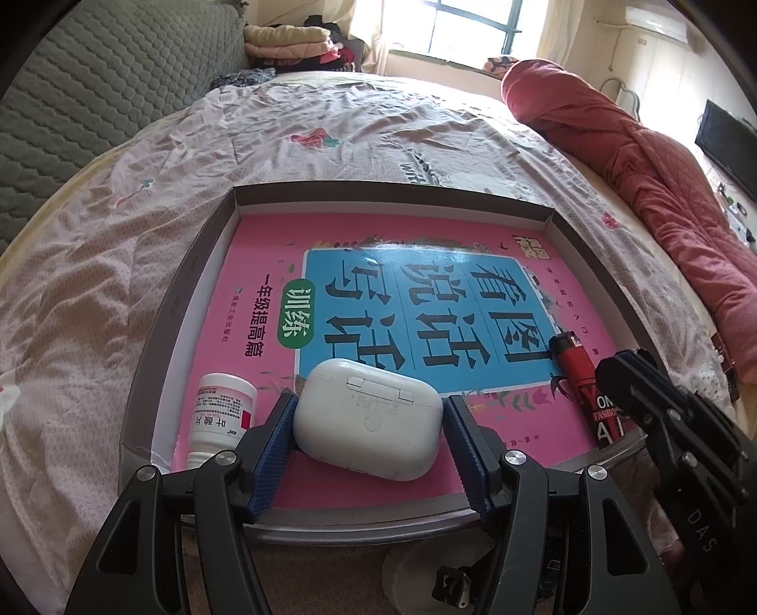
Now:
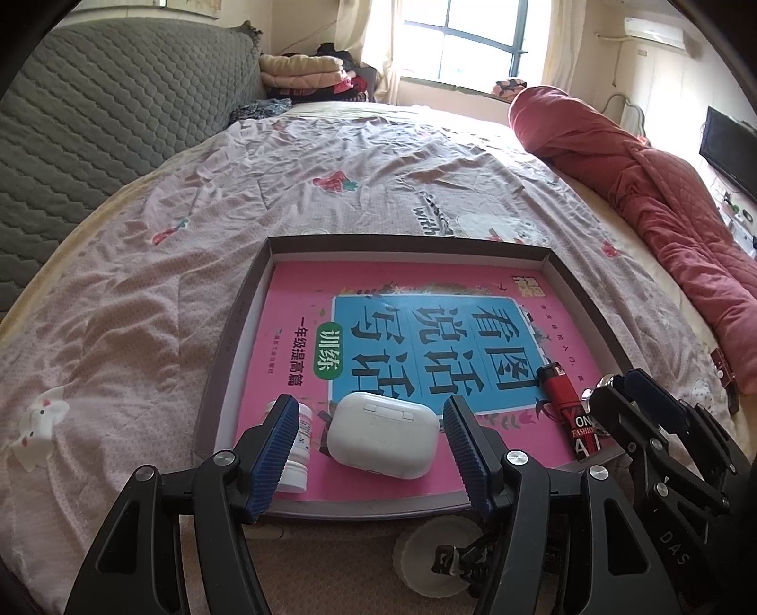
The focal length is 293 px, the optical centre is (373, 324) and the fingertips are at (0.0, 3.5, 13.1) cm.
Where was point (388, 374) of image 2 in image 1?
[370, 341]
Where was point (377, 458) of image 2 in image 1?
[362, 451]
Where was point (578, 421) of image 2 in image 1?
[599, 401]
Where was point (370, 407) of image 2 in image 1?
[356, 381]
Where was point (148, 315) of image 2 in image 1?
[98, 282]
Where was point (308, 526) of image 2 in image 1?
[268, 542]
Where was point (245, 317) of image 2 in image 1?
[199, 275]
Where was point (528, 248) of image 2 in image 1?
[530, 205]
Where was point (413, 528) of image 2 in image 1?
[408, 544]
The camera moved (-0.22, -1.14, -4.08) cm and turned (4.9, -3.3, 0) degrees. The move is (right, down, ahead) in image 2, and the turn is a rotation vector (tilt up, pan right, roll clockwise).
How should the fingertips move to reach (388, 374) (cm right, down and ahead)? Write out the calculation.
In image 1: (370, 341)
Lens distortion: small
Without the rotation = (370, 341) rotated by (-4.9, 3.3, 0) degrees = (387, 366)
Parallax in y = 366 - 374 = -8 px, too small to triangulate
Depth ~ 19.3 cm
Right of the camera = (x - centre x) * depth / focal length = (388 - 373) * 19.3 / 293 = 1.0 cm
Down from the camera = (y - centre y) * depth / focal length = (374 - 324) * 19.3 / 293 = 3.3 cm
From the fingertips = (right, down, depth) - fingertips = (1.0, 3.3, 19.3) - (0.0, 3.5, 13.1) = (1.0, -0.2, 6.2) cm
If I closed now, would that point be between the fingertips? no
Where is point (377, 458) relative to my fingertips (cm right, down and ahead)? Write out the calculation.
In image 1: (362, 451)
Lens distortion: too large to triangulate
Depth ~ 13.7 cm
Right of the camera ~ 0.2 cm
Down from the camera ~ 6.8 cm
From the fingertips = (right, down, depth) - fingertips = (0.2, 6.8, 13.7) - (0.0, 3.5, 13.1) = (0.2, 3.3, 0.6) cm
If I closed now, would that point be between the fingertips? no
